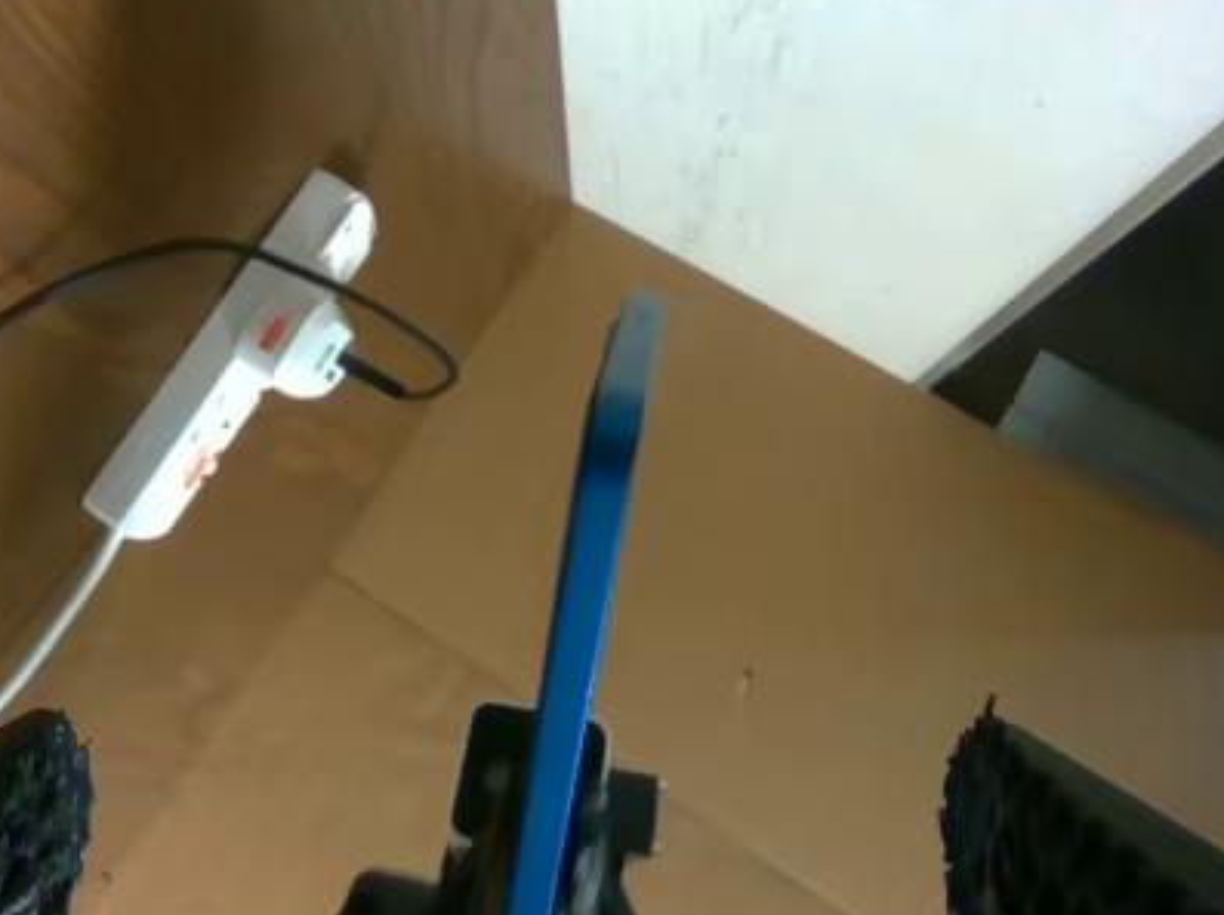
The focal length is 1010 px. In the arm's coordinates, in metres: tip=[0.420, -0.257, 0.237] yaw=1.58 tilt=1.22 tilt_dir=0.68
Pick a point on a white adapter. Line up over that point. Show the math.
White adapter: pixel (269, 340)
Spot straight below the gripper: left of the image
Gap right in the image ≈ 0.090 m
Gap up in the image ≈ -0.359 m
Image right, in the arm's axes = (cos(yaw), sin(yaw)) = (cos(1.58), sin(1.58)) = (-0.009, 1.000)
Image up, in the arm's axes = (-sin(yaw), cos(yaw)) = (-1.000, -0.009)
Move = gap right × image right + gap up × image up = 0.090 × (-0.009, 1.000) + (-0.359) × (-1.000, -0.009) = (0.358, 0.093) m
New position = tip + move = (0.420, -0.257) + (0.358, 0.093) = (0.778, -0.164) m
Length of the move = √(0.358² + 0.093²) = 0.370 m
Lined up already (within 0.02 m)? 0.370 ≥ 0.02, so no
